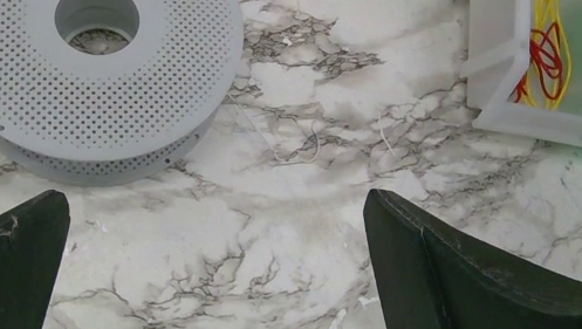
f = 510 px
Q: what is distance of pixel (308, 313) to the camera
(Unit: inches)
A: It's 15.0 in away.
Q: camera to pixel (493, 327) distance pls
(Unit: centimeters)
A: Somewhere near 8.1 cm.
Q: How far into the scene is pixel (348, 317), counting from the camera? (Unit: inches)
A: Pixel (348, 317) sits about 15.4 in away.
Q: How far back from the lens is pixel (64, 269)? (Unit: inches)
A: Its depth is about 13.2 in.
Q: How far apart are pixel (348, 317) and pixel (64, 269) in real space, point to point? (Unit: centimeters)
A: That's roughly 20.8 cm.
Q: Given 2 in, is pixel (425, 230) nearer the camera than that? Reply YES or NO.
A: NO.
